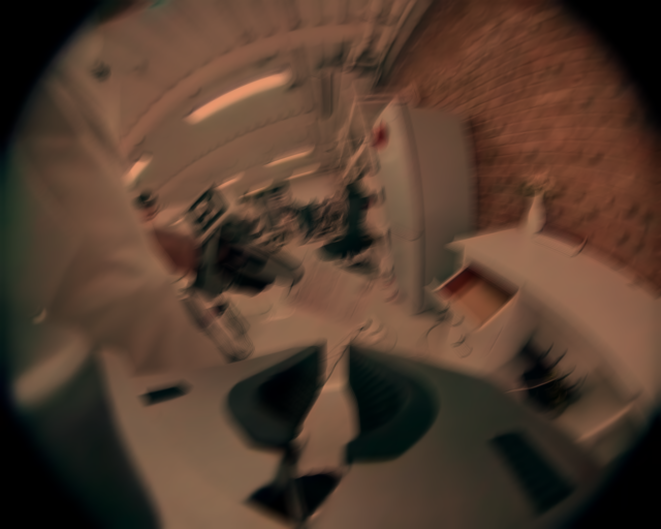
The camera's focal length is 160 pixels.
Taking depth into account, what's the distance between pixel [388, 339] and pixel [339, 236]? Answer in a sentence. In the real scene, pixel [388, 339] and pixel [339, 236] are separated by 123.6 centimeters, point to point.
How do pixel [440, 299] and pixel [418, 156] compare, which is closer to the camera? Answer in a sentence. Out of pixel [440, 299] and pixel [418, 156], closest to the camera is pixel [440, 299].
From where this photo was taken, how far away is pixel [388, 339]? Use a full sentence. The distance between the camera and pixel [388, 339] comes out to 117.0 centimeters.
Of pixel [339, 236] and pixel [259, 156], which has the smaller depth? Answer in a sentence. When pixel [339, 236] and pixel [259, 156] are compared by distance to the camera, the closer is pixel [339, 236].
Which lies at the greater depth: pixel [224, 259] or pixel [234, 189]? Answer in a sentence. Of the pair pixel [224, 259] and pixel [234, 189], the one farther out is pixel [234, 189].
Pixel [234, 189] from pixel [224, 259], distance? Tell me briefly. The distance of pixel [234, 189] from pixel [224, 259] is about 601.6 centimeters.
